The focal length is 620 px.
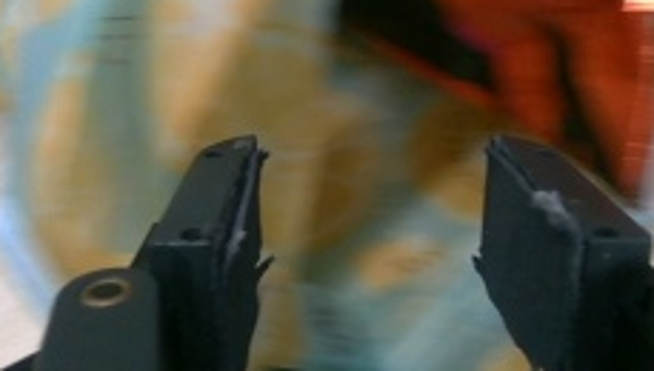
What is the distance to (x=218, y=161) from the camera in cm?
9.6

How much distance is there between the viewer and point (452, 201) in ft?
0.558

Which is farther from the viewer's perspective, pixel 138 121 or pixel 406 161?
pixel 406 161

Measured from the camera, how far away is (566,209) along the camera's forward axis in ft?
0.255

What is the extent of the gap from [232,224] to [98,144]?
65 mm

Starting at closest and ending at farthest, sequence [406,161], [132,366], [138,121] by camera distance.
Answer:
[132,366]
[138,121]
[406,161]

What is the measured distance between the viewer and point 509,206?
0.091 meters

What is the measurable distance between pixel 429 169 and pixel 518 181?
3.20 inches

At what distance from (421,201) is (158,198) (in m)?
0.075

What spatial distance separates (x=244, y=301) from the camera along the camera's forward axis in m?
0.087

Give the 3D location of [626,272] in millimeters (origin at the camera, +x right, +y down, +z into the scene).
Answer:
(34, 10, 72)

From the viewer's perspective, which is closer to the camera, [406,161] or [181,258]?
[181,258]

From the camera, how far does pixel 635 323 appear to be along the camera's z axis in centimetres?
7.1

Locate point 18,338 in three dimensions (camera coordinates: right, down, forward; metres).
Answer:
(-0.085, 0.042, 0.174)

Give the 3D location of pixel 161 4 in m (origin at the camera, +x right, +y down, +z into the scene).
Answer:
(-0.036, -0.039, 0.131)

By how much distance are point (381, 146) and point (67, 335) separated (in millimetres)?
115

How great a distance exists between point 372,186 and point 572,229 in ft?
0.313

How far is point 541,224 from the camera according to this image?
81 millimetres

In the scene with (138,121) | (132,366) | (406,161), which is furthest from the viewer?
(406,161)

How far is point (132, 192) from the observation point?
12.4 centimetres

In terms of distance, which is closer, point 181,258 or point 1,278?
point 181,258

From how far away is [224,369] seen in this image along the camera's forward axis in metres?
0.077
